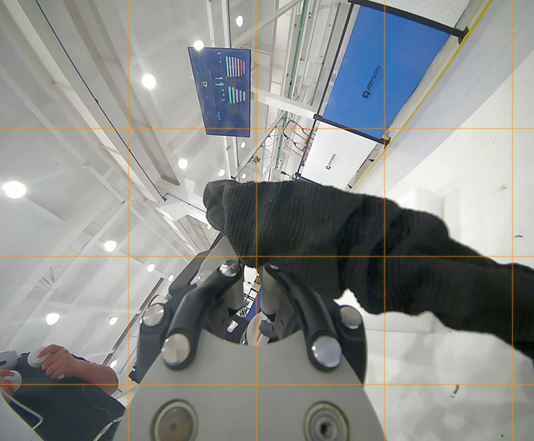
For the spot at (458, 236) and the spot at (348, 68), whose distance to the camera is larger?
the spot at (348, 68)
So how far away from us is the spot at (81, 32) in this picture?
around 2.44 meters
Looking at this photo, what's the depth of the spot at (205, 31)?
around 3.38 meters
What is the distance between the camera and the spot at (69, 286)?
around 3.78 meters
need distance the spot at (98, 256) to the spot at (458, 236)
around 5.38 meters
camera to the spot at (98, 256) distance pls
around 4.15 meters
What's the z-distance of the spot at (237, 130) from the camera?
around 3.64 meters
